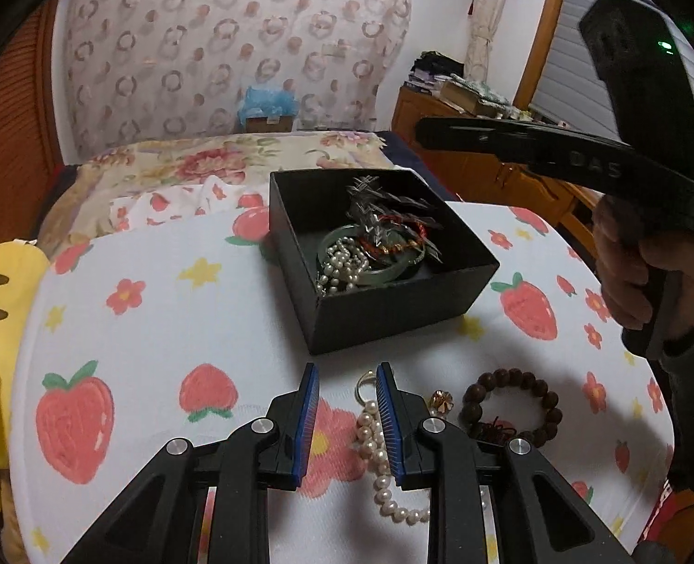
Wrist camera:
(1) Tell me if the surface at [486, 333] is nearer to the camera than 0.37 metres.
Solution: Yep.
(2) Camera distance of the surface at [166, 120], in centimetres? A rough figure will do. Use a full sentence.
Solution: The camera sees the surface at [166, 120] at a depth of 137 centimetres.
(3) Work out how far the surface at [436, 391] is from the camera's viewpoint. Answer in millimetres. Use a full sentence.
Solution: Along the camera's viewing axis, the surface at [436, 391] is 161 millimetres out.
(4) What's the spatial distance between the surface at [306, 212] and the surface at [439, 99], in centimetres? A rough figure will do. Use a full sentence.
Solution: The segment joining the surface at [306, 212] and the surface at [439, 99] has a length of 187 centimetres.
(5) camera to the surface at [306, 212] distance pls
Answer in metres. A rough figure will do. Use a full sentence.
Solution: Seen from the camera, the surface at [306, 212] lies at a depth of 0.23 metres.
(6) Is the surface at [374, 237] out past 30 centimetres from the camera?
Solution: Nope.
